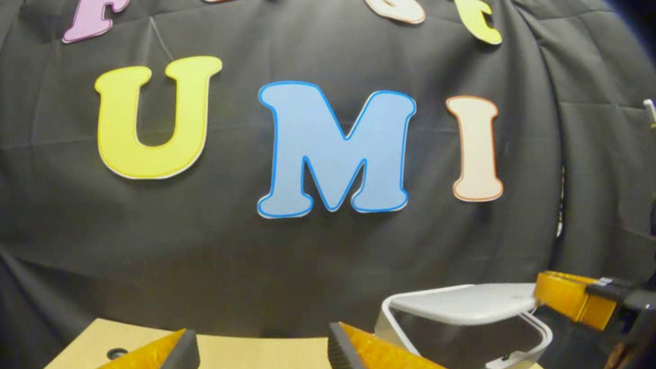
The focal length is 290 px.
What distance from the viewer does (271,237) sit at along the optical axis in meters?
0.598

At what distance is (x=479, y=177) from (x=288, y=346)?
26.51 inches

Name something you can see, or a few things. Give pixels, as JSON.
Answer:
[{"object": "bin", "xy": [464, 322]}]

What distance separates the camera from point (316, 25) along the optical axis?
59.9 cm

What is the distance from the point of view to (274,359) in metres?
0.546

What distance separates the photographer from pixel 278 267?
1.985 ft

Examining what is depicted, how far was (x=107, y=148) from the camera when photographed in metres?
0.497

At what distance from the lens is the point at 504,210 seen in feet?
2.267

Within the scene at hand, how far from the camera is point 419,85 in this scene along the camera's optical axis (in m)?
0.637

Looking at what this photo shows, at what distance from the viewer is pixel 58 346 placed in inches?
18.22

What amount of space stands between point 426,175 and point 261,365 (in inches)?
24.16

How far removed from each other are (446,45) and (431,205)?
46.1 centimetres

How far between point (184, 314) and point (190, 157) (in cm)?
42.9

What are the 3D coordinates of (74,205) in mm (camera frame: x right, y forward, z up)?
(-593, 485, -47)

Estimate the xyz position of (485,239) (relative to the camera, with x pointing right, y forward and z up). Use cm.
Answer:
(42.8, 67.2, -15.1)
